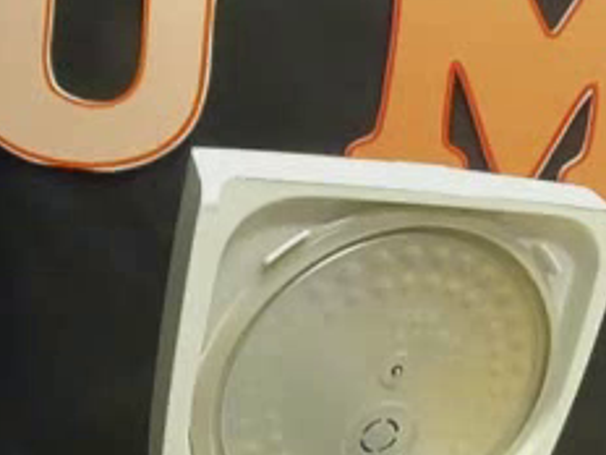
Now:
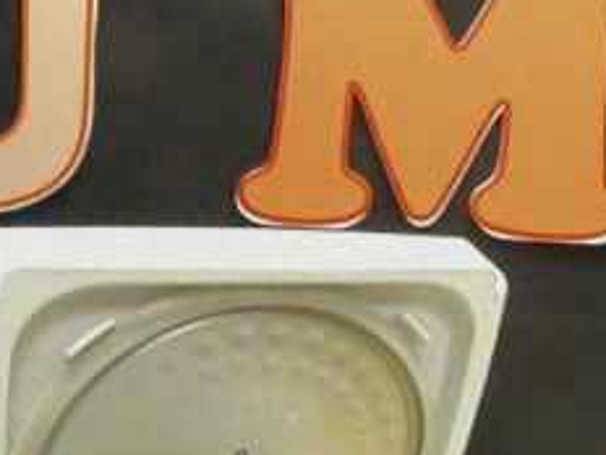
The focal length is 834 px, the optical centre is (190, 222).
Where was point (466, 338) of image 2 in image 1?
[590, 274]
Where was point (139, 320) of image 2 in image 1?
[328, 233]
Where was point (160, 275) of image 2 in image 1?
[351, 192]
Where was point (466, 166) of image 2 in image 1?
[556, 144]
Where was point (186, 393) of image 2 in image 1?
[359, 306]
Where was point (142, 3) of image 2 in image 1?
out of view
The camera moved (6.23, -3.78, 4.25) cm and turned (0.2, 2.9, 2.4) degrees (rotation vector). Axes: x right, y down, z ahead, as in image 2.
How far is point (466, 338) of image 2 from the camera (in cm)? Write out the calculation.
Same point in image 1: (590, 274)
Lens distortion: too large to triangulate
Depth ≈ 35.8 cm
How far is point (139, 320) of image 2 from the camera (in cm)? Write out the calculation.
Same point in image 1: (328, 233)
Lens distortion: too large to triangulate
Depth ≈ 32.1 cm
